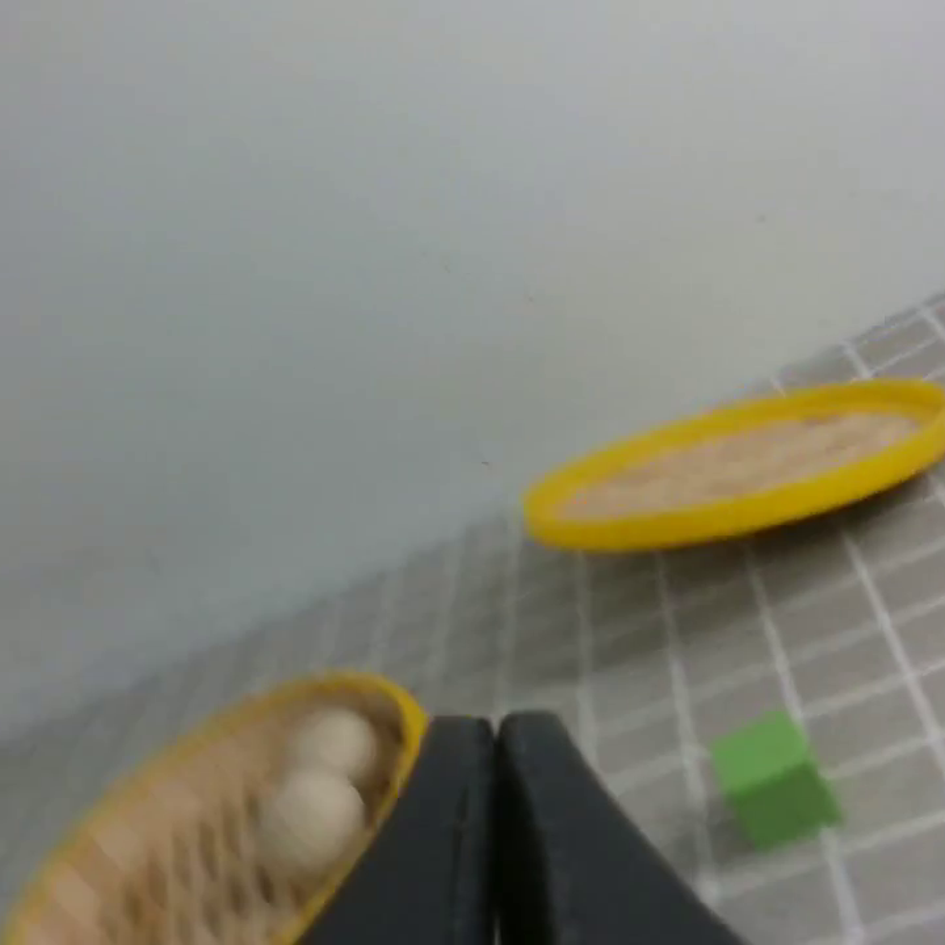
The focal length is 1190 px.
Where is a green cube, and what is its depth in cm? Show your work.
Location: (777, 792)
Opposite edges: (728, 807), (815, 762)
Apparent size = sqrt((815 - 728)^2 + (807 - 762)^2) = 98 px
Physical size ≈ 3.6 cm
Distance = focal length * physical size / apparent size = 1190 * 3.6 / 98 = 43.7 cm
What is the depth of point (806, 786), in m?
0.439
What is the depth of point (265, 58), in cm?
70.7
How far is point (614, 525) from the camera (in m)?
0.557
